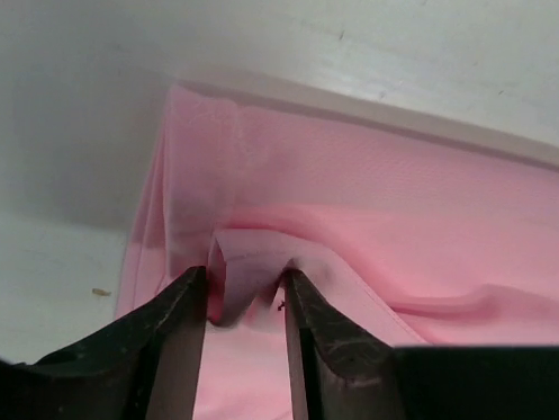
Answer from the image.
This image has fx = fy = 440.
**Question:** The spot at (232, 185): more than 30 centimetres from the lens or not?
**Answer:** no

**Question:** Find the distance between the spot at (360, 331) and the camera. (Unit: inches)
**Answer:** I'd estimate 3.6 inches.

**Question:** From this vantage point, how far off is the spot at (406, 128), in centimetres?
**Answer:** 14.4 centimetres.

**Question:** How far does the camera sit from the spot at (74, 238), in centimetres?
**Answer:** 15.6 centimetres or so.

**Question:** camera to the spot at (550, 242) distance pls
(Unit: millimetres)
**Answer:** Approximately 172 millimetres.

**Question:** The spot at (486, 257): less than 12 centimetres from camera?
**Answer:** no

